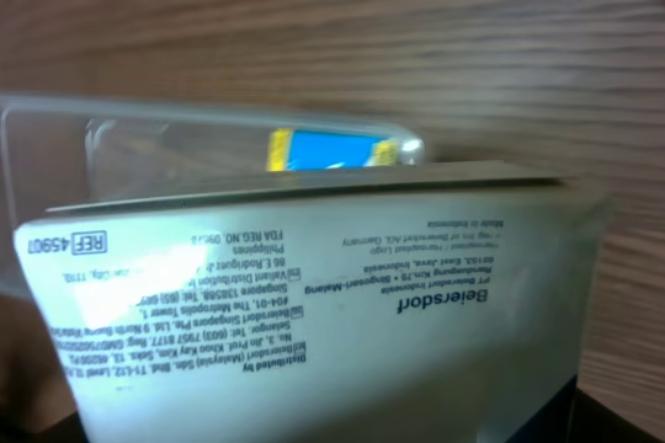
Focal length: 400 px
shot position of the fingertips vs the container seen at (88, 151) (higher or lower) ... lower
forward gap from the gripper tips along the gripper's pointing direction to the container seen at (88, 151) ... 27.9 cm
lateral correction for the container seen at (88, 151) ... 23.3 cm left
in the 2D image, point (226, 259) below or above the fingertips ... above
